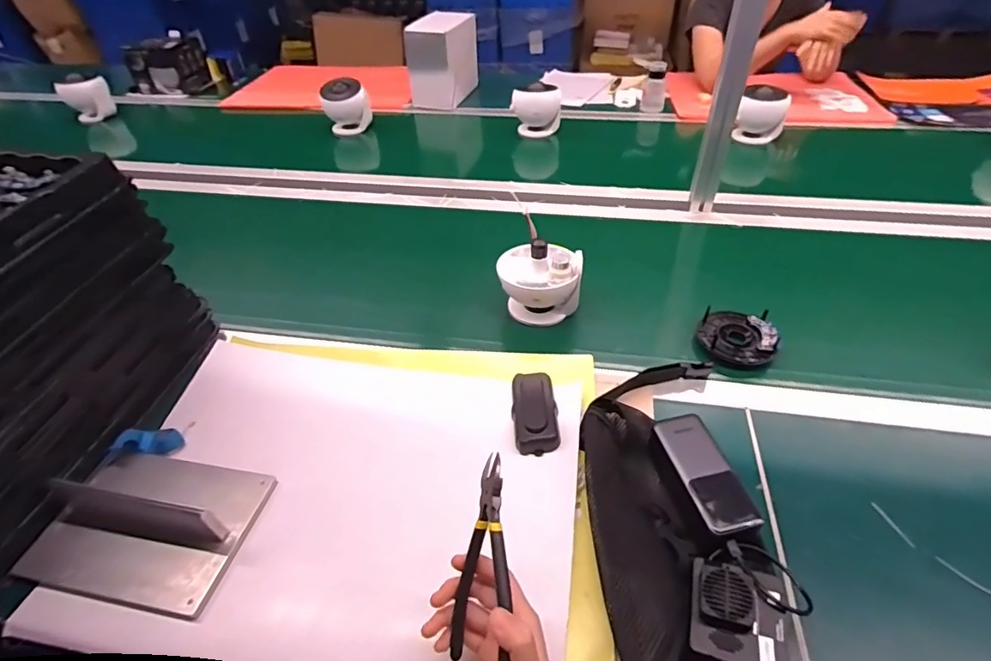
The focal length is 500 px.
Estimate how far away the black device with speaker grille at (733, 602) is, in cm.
41.2
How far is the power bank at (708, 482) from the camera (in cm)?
49.3
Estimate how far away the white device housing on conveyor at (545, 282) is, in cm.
72.6
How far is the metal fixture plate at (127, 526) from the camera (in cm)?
50.1
